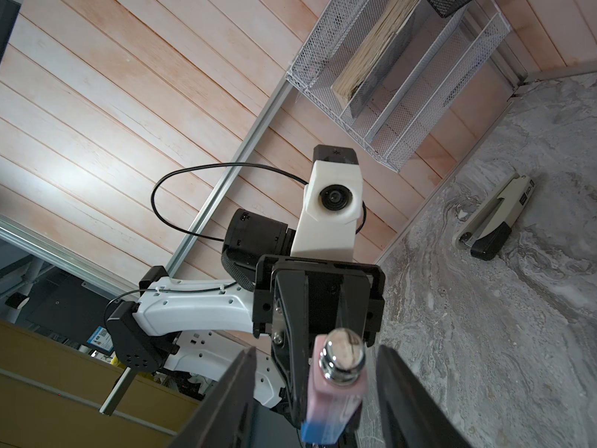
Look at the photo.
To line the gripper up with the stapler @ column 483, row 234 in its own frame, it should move 26.2 cm to the right and 11.3 cm down.
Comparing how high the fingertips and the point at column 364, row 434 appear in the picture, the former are higher.
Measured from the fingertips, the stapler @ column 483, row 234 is 41.2 cm away.
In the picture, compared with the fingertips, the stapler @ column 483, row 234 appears higher.
